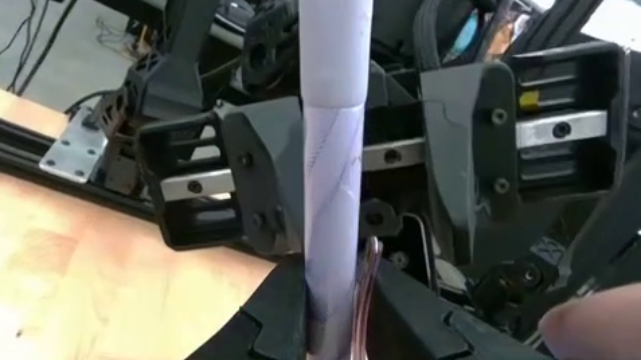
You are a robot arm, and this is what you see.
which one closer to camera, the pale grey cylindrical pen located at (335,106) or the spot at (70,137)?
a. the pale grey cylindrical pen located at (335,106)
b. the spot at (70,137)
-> a
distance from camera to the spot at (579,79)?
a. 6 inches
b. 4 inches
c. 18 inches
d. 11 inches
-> a
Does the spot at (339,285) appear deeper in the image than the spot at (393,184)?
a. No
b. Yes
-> a
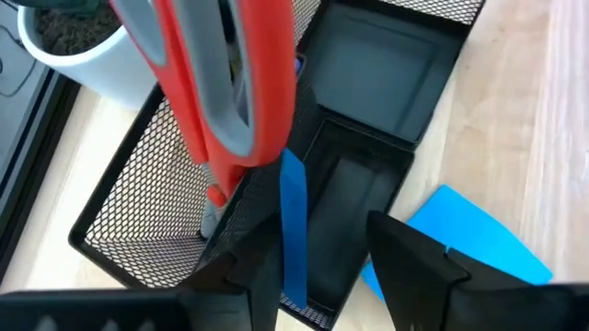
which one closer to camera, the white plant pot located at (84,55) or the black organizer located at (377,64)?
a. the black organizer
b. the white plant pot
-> b
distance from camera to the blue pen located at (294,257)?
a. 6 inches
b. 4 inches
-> b
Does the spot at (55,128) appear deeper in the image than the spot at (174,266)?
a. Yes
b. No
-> a
